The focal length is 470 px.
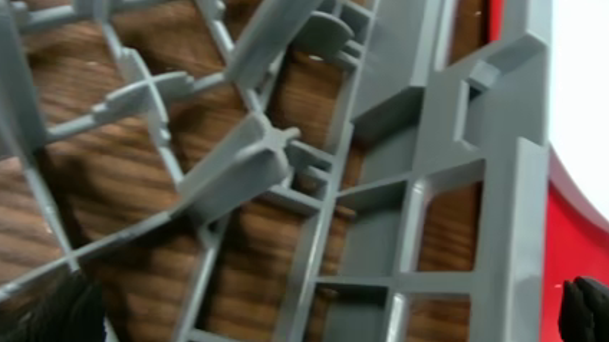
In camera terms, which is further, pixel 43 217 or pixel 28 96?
pixel 43 217

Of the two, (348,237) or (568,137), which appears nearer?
(348,237)

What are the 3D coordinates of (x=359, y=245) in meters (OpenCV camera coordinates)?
(0.020, 0.026, 0.169)

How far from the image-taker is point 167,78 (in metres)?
0.150

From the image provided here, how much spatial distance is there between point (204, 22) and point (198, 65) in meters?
0.018

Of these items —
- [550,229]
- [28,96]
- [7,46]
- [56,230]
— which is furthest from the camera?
[550,229]

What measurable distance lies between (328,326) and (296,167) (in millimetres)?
58

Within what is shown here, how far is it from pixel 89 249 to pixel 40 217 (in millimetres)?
20

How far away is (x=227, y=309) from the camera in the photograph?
0.541 feet

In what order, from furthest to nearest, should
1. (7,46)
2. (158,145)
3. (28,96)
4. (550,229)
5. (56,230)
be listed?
(550,229) > (158,145) > (56,230) > (28,96) > (7,46)

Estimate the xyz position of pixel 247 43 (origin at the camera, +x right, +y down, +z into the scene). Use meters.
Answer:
(-0.019, -0.043, 0.155)

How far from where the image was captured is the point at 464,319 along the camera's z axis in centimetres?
20.6

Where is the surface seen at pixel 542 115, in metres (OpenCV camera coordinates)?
(0.056, -0.013, 0.106)

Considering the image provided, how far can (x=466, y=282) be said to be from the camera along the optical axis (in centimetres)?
10.4

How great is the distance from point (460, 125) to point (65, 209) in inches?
4.86

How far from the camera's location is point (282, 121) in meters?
0.188

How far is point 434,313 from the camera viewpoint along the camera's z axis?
0.660 feet

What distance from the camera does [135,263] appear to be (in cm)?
15.6

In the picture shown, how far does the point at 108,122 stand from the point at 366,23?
0.362 feet

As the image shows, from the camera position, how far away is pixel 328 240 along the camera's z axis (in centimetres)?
17.8

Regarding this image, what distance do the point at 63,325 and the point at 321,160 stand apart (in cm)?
10.9

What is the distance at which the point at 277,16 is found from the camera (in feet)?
0.453
